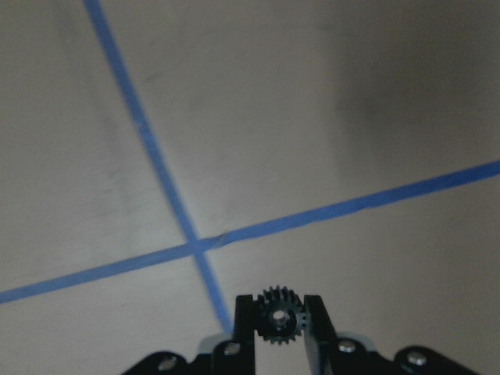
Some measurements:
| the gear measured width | 1.8 centimeters |
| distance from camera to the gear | 14.0 centimeters |
